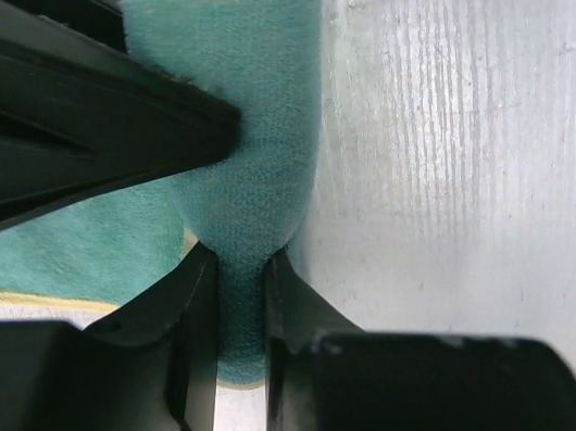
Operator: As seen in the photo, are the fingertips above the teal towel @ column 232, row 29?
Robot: No.
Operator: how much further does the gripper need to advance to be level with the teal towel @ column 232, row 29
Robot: 2.5 cm.
